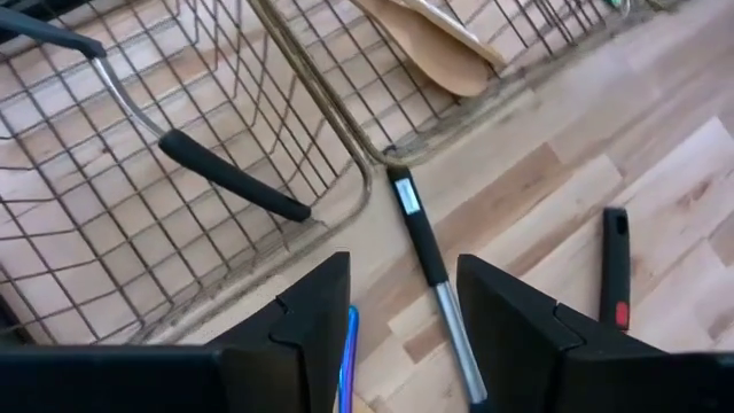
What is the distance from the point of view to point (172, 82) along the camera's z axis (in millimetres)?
311

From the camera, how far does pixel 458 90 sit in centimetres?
35.4

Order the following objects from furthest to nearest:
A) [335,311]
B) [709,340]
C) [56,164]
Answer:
[709,340] > [56,164] > [335,311]

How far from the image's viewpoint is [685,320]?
0.403 metres

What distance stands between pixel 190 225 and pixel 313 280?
0.258m

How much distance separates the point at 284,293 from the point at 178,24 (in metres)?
0.332

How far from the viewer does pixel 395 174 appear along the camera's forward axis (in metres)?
0.333

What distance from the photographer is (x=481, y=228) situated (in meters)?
0.356

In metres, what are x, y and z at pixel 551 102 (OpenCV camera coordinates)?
(0.192, -0.114, 0.391)

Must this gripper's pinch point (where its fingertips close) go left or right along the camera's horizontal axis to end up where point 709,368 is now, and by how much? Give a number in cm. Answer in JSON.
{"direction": "right", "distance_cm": 2.2}

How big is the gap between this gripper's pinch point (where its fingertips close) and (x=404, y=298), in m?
0.233

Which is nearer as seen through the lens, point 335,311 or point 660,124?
point 335,311

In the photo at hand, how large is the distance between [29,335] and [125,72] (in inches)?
8.45

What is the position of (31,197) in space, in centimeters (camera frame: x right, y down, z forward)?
(-26.0, -1.0, 28.2)

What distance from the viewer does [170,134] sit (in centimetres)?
25.2

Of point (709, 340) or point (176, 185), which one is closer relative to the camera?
point (176, 185)

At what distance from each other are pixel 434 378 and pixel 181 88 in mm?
333

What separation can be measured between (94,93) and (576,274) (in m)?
0.465

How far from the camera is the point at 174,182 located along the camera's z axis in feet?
0.996

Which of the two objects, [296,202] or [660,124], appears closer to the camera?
[296,202]

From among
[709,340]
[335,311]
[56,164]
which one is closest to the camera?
[335,311]

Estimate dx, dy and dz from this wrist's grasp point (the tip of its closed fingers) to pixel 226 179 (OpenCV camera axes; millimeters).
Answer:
(-114, -41, 159)

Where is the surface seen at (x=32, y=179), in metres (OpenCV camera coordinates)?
(-0.260, -0.024, 0.283)

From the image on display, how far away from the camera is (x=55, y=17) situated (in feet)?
0.970

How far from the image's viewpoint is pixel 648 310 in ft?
1.267

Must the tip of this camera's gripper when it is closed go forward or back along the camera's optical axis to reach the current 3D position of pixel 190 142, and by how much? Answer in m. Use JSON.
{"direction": "forward", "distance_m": 0.148}

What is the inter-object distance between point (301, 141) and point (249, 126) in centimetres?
4.5
